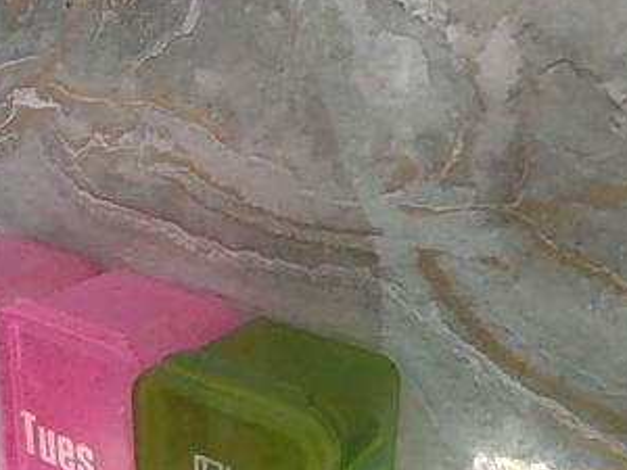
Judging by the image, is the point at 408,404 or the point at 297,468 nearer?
the point at 297,468

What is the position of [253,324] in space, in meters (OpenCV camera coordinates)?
(-0.009, 0.013, 0.122)

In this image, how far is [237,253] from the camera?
12.6cm

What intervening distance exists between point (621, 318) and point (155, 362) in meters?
0.058

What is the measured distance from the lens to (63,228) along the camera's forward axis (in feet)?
0.481

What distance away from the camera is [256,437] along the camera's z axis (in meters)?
0.096

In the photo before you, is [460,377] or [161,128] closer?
[460,377]

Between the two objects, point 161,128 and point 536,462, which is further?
point 161,128

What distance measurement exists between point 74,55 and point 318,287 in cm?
5.8

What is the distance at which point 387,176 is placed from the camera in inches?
4.32

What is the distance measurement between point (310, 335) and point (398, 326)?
0.045 feet

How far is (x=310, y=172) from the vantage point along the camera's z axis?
4.59 inches

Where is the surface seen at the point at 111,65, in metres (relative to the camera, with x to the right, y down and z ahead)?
(-0.032, -0.027, 0.133)

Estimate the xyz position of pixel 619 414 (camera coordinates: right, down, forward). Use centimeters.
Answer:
(3.8, 2.2, 9.8)

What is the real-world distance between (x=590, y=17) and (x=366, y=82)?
31 millimetres

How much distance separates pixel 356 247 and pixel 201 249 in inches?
1.11

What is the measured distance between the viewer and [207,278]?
5.14 inches

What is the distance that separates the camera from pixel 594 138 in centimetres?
9.4

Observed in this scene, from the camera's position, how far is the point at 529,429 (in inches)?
4.14

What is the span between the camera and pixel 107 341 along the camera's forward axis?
11.0 centimetres
